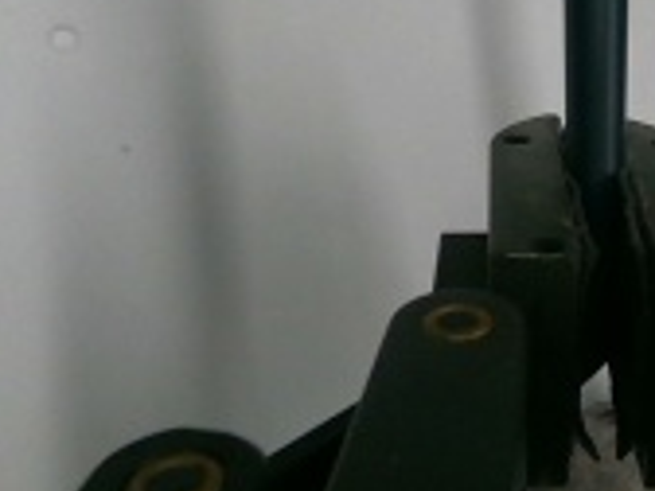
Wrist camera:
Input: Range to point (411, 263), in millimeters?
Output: Around 131 millimeters.
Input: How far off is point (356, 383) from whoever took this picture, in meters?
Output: Maybe 0.125 meters.
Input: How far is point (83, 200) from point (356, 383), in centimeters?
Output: Best guess: 4.4 centimeters.
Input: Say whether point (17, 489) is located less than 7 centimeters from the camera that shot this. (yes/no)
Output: No.
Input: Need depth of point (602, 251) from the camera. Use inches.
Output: That's 3.4 inches.
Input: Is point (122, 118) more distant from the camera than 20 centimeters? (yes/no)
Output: No.
